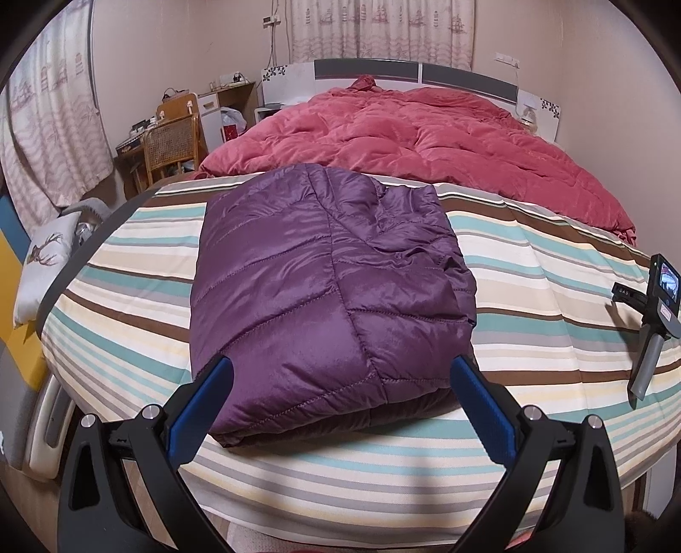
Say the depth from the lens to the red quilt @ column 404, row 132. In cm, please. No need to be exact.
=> Around 77cm
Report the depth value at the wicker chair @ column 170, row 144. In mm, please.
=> Around 1127mm
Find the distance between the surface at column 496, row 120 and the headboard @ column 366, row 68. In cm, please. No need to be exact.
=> Around 119cm
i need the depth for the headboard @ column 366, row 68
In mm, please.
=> Around 1689mm
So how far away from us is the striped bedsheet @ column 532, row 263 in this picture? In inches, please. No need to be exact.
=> Around 13in
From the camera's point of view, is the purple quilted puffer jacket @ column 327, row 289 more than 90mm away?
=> Yep
